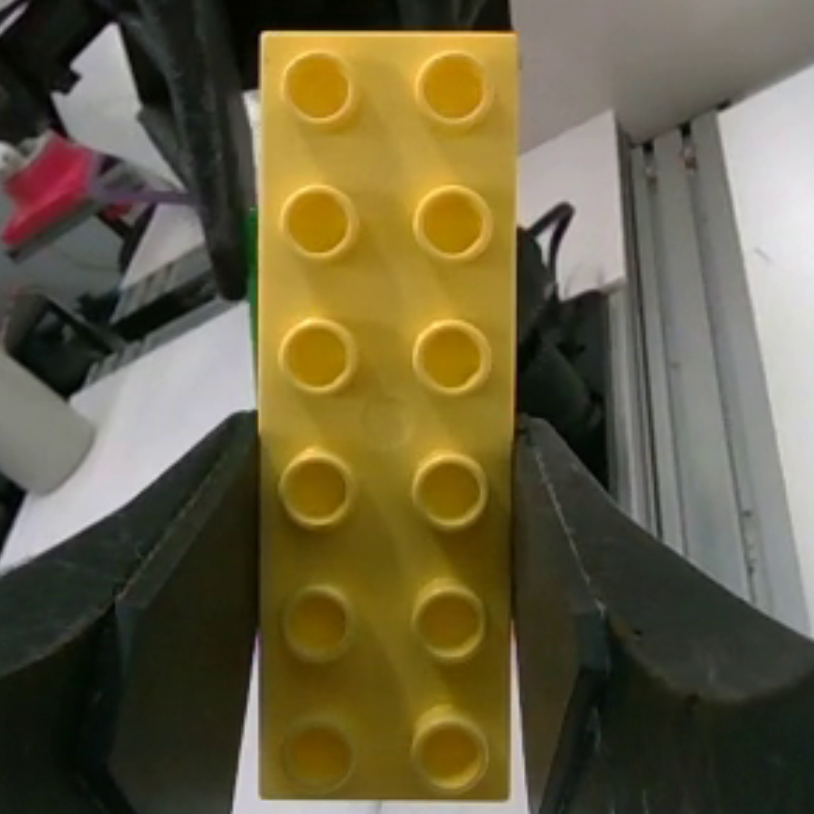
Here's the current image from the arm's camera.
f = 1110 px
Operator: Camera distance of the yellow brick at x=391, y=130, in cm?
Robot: About 14 cm.
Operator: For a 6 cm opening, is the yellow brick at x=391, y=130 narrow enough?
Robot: Yes.
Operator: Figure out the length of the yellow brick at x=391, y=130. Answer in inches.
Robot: About 4 in.
